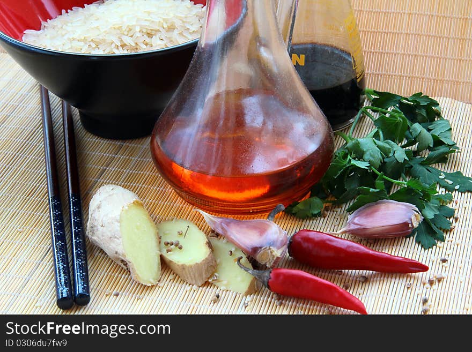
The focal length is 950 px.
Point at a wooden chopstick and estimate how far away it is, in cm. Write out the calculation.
Pixel: (56, 209)
Edge pixels: (42, 85), (66, 307)
Size in pixels = √((66 − 42)² + (307 − 85)²) = 223 px
Physical size ≈ 10.9 cm
Depth = focal length × physical size ÷ size in pixels = 950 × 10.9 ÷ 223 = 46.4 cm
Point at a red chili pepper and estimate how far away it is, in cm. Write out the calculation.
Pixel: (345, 254)
Edge pixels: (288, 244), (427, 270)
Size in pixels = √((427 − 288)² + (270 − 244)²) = 141 px
Physical size ≈ 6.5 cm
Depth = focal length × physical size ÷ size in pixels = 950 × 6.5 ÷ 141 = 43.8 cm
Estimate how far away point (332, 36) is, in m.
0.521
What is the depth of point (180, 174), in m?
0.458
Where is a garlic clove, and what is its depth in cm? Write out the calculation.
Pixel: (252, 237)
Edge pixels: (196, 209), (286, 250)
Size in pixels = √((286 − 196)² + (250 − 209)²) = 99 px
Physical size ≈ 4.5 cm
Depth = focal length × physical size ÷ size in pixels = 950 × 4.5 ÷ 99 = 43.2 cm
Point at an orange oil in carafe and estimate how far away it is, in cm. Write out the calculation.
Pixel: (243, 154)
Edge pixels: (153, 155), (331, 149)
Size in pixels = √((331 − 153)² + (155 − 149)²) = 178 px
Physical size ≈ 8.5 cm
Depth = focal length × physical size ÷ size in pixels = 950 × 8.5 ÷ 178 = 45.4 cm
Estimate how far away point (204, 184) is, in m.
0.452
